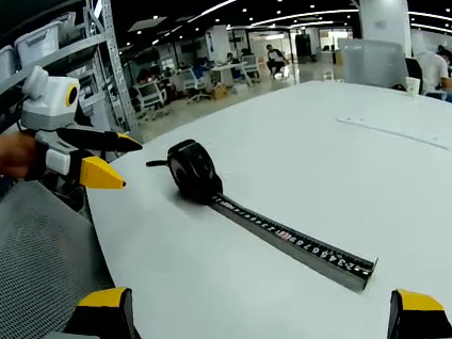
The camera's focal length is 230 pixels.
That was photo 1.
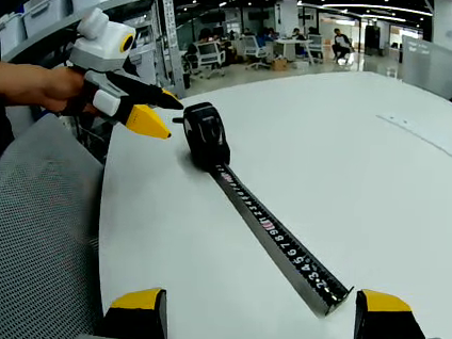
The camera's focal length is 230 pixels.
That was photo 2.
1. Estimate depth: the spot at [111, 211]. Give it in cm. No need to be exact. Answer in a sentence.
It's roughly 28cm from the lens.
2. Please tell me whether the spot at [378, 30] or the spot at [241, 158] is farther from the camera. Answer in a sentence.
The spot at [378, 30] is more distant.
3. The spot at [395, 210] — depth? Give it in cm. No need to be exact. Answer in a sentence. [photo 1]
I'd say 22cm.
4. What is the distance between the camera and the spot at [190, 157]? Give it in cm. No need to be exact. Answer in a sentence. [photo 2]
It's roughly 36cm from the lens.
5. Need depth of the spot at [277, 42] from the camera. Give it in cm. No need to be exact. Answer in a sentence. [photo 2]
Its depth is about 436cm.
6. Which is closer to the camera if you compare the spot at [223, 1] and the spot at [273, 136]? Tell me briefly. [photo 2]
The spot at [273, 136], it seems.
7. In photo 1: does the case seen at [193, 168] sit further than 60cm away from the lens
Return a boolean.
False
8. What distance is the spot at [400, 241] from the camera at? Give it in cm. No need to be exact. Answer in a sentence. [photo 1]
Its depth is about 18cm.
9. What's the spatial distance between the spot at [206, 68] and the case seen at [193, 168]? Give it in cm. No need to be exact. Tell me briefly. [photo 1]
Looks like 530cm.
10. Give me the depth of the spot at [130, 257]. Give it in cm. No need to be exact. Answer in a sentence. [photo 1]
The camera is 26cm from the spot at [130, 257].
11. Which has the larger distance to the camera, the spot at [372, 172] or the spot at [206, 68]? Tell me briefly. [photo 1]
Looks like the spot at [206, 68].
